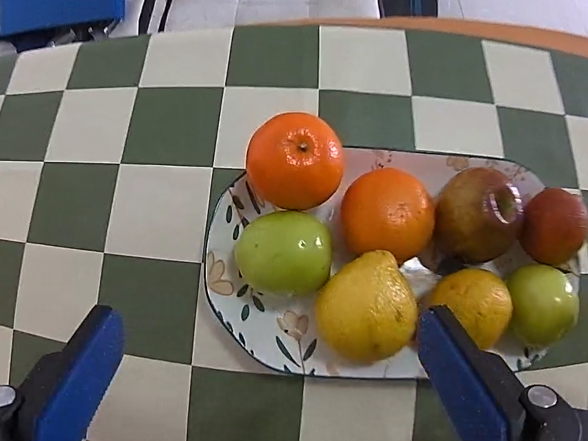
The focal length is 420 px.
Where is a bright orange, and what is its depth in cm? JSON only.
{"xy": [293, 158], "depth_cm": 24.9}
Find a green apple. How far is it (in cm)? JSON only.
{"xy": [285, 251], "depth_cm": 24.5}
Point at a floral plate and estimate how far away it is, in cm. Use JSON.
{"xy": [274, 328], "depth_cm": 27.4}
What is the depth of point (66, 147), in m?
0.346
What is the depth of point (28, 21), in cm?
73.8
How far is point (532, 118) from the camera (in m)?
0.326
